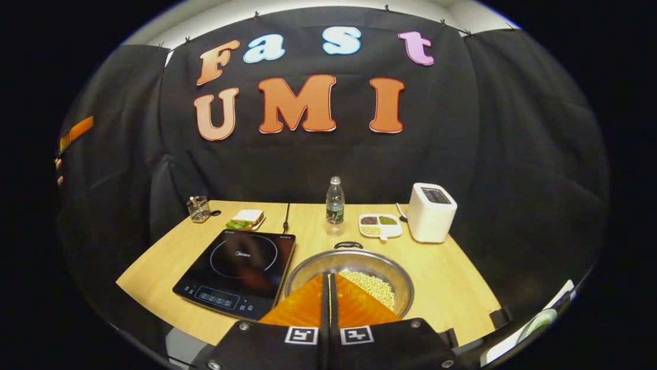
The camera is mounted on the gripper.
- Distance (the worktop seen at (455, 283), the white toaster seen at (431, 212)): 24.7 cm
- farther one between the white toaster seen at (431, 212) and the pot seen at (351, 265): The white toaster
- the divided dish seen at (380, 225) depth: 62.8 cm
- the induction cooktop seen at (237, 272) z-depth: 34.3 cm
